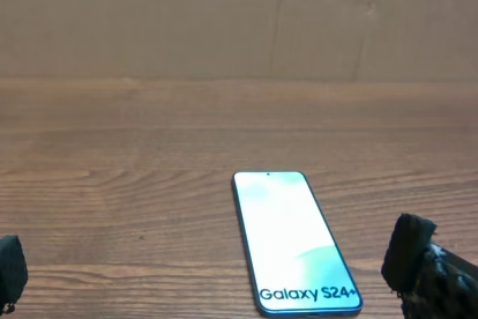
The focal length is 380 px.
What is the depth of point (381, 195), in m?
0.375
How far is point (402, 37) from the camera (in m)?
0.595
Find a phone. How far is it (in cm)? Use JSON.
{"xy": [303, 282], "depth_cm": 27.9}
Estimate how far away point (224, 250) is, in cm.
31.2
